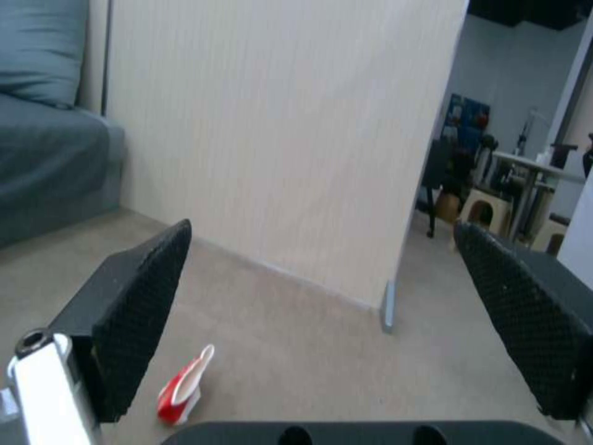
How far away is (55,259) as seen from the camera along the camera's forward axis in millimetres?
945

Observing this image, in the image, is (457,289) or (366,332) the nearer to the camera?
(366,332)

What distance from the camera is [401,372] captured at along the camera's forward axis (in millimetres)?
962

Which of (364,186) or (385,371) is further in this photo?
(364,186)

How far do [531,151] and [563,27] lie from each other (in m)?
1.678

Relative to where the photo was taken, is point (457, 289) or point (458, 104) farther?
point (458, 104)

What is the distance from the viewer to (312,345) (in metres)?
0.947

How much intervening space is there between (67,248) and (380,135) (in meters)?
1.150

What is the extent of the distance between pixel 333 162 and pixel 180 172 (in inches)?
26.41

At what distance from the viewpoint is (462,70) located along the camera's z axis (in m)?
5.618

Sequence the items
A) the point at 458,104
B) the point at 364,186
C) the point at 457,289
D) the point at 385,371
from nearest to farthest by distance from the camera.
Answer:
the point at 385,371
the point at 364,186
the point at 457,289
the point at 458,104

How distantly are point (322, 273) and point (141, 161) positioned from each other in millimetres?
883

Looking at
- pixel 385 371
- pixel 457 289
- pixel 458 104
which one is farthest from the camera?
pixel 458 104

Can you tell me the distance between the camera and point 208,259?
1.222 metres

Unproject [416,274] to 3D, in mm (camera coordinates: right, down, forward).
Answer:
(716, 233, 1825)

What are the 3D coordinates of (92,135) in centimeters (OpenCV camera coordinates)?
(-75.4, -24.2, 110.2)

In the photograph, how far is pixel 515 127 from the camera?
5583mm

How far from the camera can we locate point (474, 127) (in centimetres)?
574.1

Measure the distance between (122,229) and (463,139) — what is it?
617.2cm

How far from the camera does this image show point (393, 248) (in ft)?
4.041

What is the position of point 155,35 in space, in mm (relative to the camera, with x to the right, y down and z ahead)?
(-581, -575, 1221)

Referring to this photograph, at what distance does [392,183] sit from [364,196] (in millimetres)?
116

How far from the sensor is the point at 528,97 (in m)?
5.470
